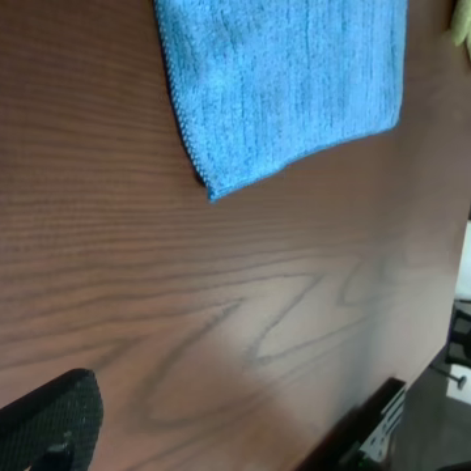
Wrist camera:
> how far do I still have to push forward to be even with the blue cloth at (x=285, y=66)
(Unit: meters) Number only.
0.221
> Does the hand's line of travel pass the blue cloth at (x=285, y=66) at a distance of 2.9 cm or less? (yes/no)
no
